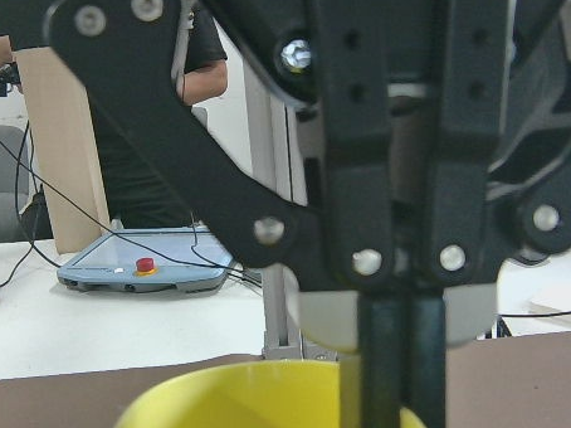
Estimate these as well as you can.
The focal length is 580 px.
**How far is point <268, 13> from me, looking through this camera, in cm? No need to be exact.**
10 centimeters

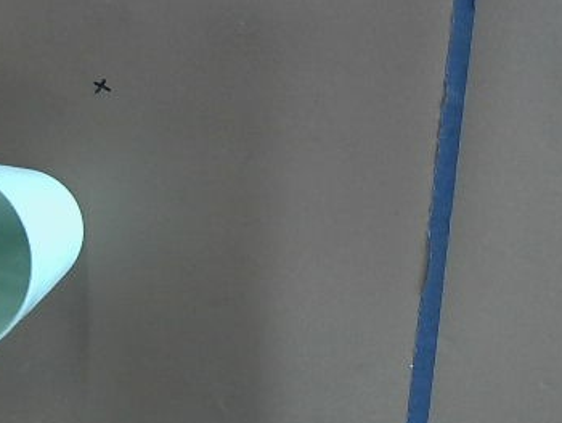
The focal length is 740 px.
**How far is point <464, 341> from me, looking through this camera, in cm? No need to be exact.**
35 centimeters

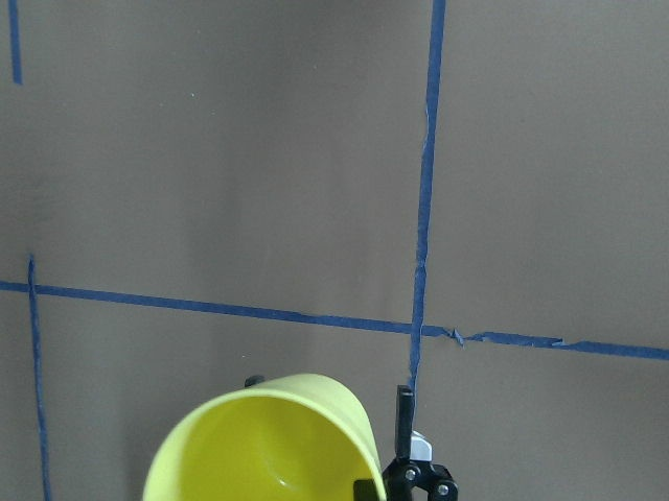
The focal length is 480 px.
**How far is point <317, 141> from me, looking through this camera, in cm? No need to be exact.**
43 centimeters

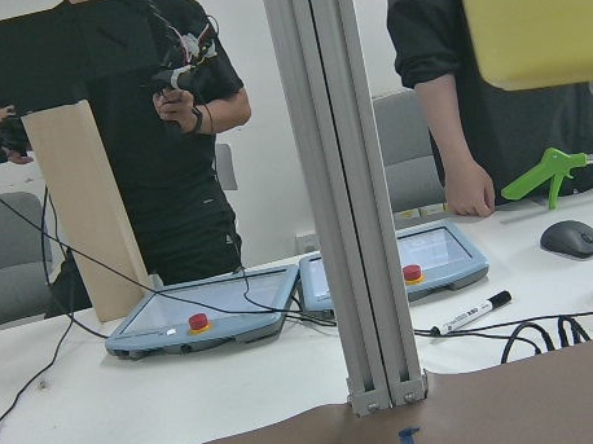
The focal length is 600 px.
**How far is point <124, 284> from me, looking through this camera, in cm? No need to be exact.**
114 centimeters

